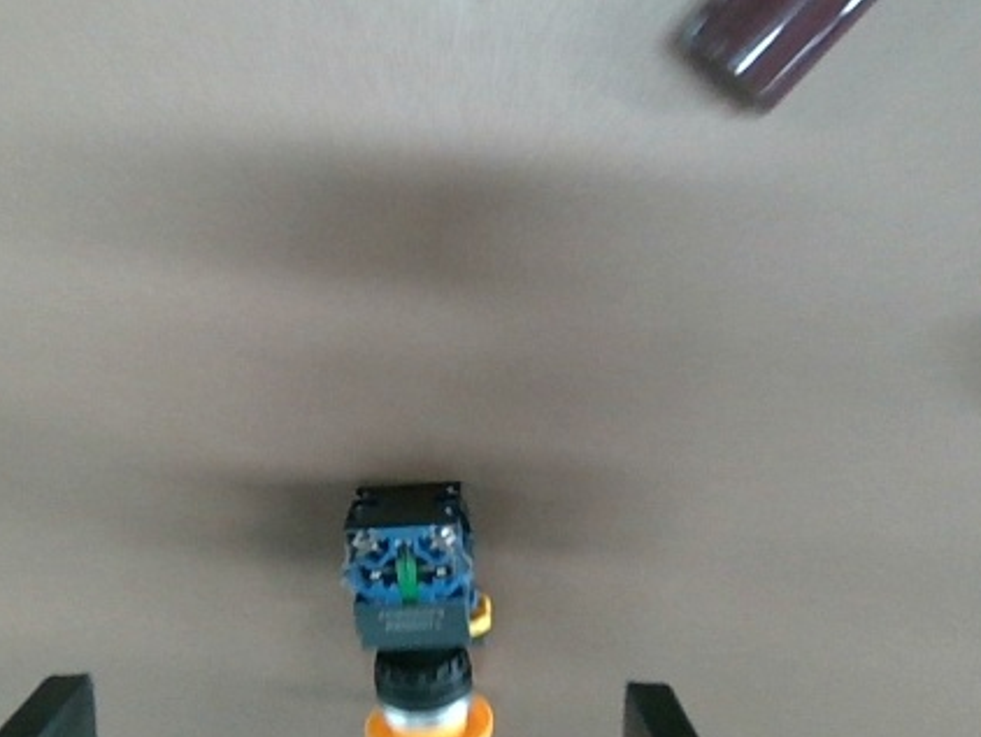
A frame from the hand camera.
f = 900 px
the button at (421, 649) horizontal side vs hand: right
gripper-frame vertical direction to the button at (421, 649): down
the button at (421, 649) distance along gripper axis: 9.5 centimetres
